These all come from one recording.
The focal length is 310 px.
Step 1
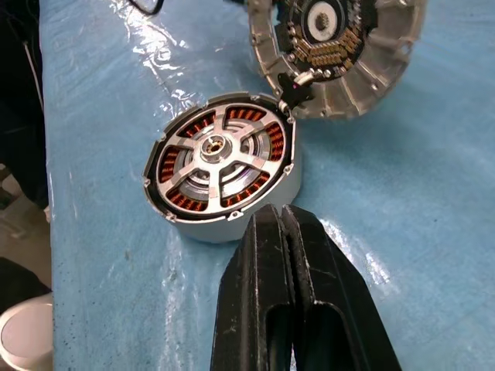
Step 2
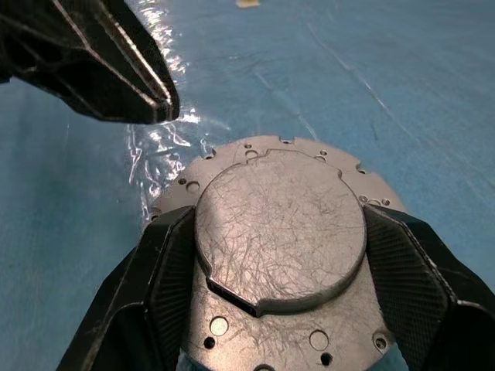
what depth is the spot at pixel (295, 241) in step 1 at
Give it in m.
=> 0.074
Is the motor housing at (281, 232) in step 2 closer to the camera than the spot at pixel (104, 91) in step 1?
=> yes
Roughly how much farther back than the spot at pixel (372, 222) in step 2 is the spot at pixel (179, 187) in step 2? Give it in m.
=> 0.020
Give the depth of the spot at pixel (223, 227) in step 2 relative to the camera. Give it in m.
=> 0.093
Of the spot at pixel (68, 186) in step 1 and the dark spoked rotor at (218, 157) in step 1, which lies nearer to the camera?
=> dark spoked rotor at (218, 157) in step 1
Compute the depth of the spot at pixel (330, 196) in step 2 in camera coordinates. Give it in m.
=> 0.099
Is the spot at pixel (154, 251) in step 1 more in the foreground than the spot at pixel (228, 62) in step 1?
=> yes
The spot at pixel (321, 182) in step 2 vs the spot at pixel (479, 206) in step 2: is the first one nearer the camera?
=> yes
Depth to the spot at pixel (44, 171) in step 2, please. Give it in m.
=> 0.181
